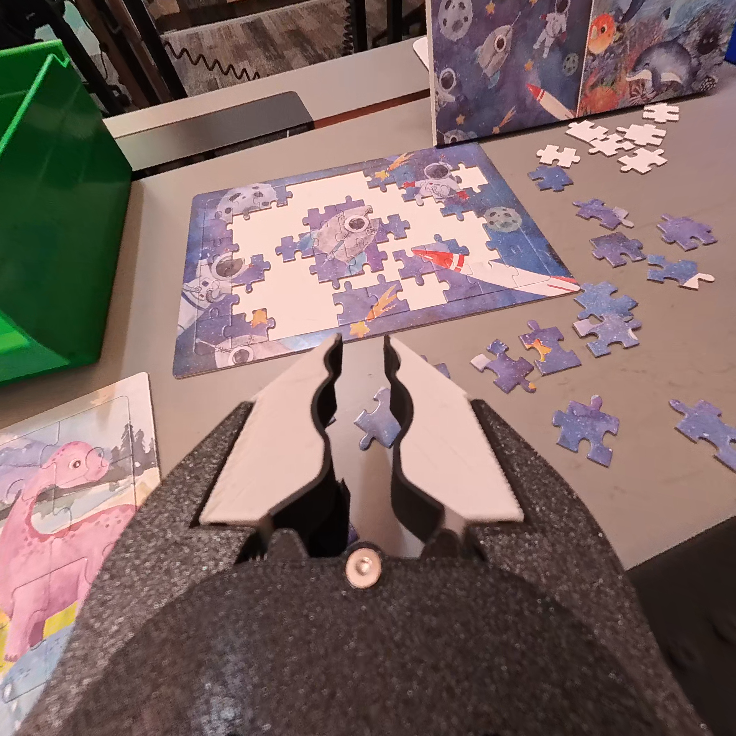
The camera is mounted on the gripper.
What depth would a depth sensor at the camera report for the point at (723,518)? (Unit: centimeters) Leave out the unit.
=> 15.4
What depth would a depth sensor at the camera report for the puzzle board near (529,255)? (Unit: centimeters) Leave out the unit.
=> 24.4
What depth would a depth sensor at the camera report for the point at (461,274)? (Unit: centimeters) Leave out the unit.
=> 24.1
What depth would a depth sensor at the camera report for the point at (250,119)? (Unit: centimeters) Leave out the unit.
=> 38.7
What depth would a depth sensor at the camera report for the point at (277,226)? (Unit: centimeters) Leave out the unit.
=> 28.7
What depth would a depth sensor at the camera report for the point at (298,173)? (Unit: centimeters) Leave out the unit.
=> 32.4
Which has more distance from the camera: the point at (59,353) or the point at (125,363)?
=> point at (125,363)
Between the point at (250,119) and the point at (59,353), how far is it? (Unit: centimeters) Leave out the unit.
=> 36.3
